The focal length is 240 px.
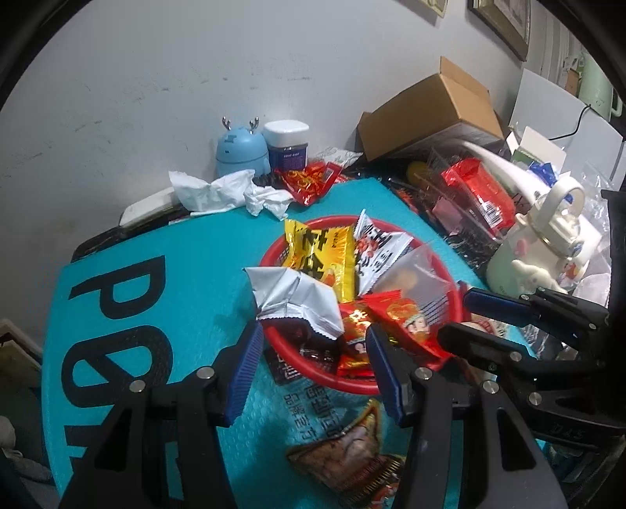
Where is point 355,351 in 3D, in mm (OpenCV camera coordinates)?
(32, 64, 169)

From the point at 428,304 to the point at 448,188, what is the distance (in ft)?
0.807

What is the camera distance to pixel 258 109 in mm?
334

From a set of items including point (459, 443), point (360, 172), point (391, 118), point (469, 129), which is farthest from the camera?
point (360, 172)

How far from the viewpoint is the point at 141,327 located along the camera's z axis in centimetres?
20.4

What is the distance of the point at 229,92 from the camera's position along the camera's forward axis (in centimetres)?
29.1

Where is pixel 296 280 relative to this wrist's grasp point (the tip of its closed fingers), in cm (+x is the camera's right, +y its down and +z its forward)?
(-1.0, -2.4, 2.5)

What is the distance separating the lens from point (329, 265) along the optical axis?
0.652 feet

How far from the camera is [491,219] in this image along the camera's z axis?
0.959 ft

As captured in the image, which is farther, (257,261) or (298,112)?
(298,112)

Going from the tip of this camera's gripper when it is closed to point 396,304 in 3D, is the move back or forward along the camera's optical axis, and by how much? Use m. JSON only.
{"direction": "forward", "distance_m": 0.041}

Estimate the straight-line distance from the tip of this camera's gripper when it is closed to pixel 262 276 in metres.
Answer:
0.052

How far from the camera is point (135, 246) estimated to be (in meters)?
0.278

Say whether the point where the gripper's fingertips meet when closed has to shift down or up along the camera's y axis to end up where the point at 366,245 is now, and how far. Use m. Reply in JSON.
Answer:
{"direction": "up", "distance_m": 0.052}

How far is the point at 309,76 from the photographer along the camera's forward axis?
1.068 feet

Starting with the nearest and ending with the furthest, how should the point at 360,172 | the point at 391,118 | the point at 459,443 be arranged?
1. the point at 459,443
2. the point at 391,118
3. the point at 360,172

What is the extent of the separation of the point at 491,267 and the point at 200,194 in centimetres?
42.1

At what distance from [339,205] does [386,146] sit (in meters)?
0.172

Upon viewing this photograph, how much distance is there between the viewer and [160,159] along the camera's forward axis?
309mm

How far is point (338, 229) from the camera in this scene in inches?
8.49

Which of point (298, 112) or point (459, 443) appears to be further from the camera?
point (298, 112)

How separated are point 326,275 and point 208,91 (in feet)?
1.089

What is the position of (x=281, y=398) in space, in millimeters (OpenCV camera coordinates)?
(-25, 112, 179)

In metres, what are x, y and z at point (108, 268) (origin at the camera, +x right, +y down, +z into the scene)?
(-0.285, 0.005, 0.248)

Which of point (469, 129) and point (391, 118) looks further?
point (391, 118)

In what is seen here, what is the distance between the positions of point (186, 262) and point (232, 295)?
0.083 metres

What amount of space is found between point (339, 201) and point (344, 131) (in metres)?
0.198
